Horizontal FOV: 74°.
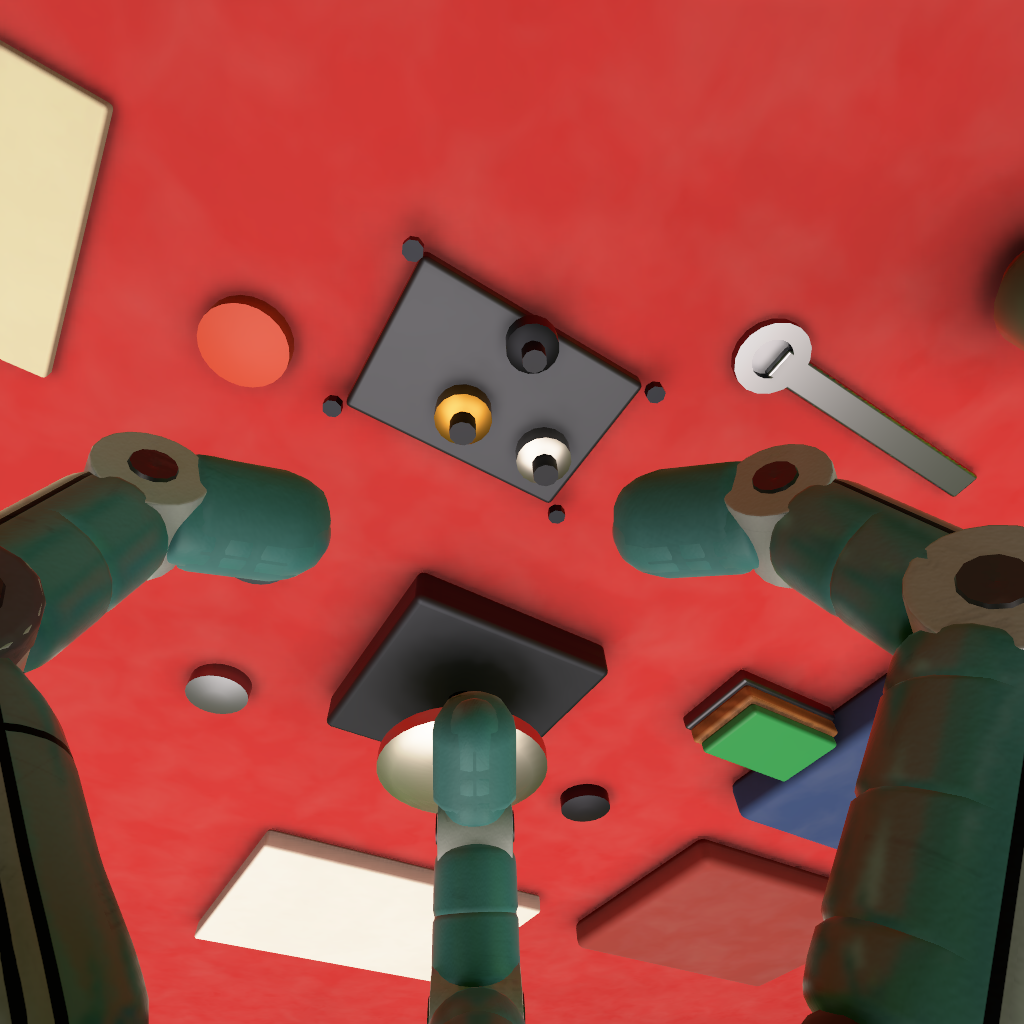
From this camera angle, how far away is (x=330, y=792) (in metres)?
0.592

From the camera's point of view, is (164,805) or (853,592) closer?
(853,592)

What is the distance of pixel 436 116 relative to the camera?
0.286 meters

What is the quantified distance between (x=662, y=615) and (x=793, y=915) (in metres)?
0.471

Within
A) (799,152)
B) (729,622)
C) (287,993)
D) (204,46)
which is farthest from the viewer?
(287,993)

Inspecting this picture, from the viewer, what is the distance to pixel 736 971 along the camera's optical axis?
804 mm

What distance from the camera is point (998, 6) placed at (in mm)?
270

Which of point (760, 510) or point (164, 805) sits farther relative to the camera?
point (164, 805)

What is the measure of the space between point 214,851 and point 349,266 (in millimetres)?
585

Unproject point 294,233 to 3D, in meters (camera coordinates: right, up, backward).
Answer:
(-0.101, 0.129, -0.312)

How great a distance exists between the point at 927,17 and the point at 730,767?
531 mm

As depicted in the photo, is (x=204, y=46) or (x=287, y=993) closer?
(x=204, y=46)

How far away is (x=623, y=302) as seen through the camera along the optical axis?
338 mm

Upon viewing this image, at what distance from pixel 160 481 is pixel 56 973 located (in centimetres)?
5.2

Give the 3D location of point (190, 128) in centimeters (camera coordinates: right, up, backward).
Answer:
(-13.6, 16.2, -28.5)

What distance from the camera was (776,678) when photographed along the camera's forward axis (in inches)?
20.48

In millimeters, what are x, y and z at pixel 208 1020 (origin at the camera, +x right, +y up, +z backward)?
(-411, -688, -913)

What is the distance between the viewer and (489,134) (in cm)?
29.1

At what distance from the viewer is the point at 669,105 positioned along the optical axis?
287 millimetres

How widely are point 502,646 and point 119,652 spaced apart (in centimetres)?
27.2

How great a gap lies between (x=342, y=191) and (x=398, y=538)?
0.659 ft

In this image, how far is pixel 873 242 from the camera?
32.4cm

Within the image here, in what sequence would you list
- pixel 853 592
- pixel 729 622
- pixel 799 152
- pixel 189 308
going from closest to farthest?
pixel 853 592 < pixel 799 152 < pixel 189 308 < pixel 729 622
